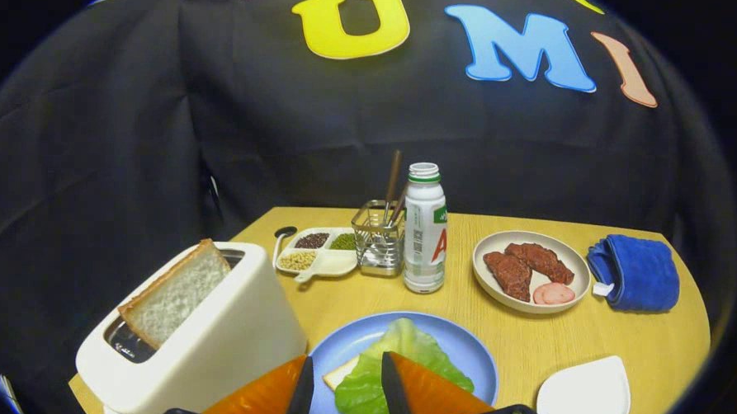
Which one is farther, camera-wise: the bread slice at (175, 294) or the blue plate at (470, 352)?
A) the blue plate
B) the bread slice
A
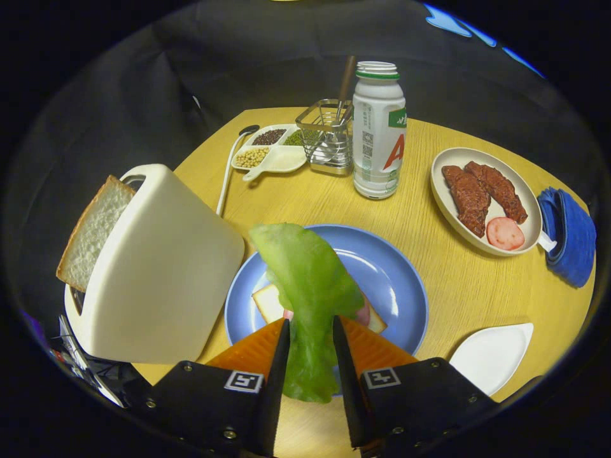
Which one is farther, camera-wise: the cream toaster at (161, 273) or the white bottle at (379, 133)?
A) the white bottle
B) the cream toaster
A
